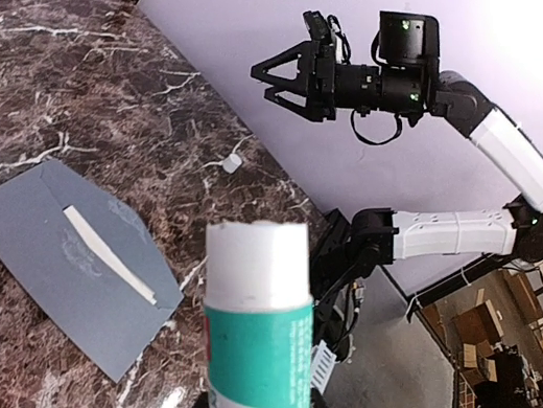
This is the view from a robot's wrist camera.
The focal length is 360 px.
i need the depth for pixel 428,105
Answer:
390 mm
Between pixel 70,274 and pixel 454,339, which is at greater depth?
Answer:
pixel 454,339
how far between pixel 77,107 and pixel 70,274
Answer:
244 mm
Please report the distance between the lens and pixel 77,107.
Answer:
421 mm
Depth reading at pixel 497,405?
Answer:
2476 mm
Depth check: is pixel 175,149 in front of pixel 112,309 from the camera's point of view? Yes or no?
Answer:
no
How distant is pixel 454,339 from pixel 428,105?
Answer:
3423 mm
